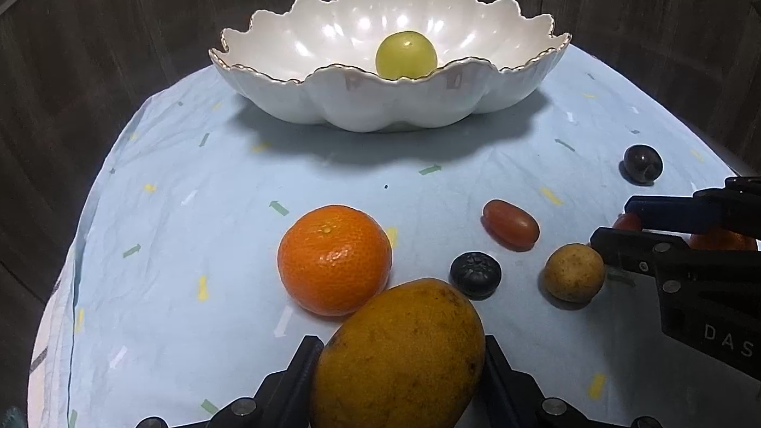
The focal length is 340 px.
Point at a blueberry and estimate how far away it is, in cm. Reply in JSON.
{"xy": [476, 273], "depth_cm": 13.5}
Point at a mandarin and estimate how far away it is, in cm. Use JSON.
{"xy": [334, 256], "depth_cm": 11.7}
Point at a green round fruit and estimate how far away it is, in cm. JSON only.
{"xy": [406, 54], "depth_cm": 21.3}
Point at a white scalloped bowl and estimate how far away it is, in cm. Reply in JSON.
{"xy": [303, 64], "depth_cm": 27.6}
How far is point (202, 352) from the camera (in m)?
0.125
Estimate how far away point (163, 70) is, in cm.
35.0
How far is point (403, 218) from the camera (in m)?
0.168
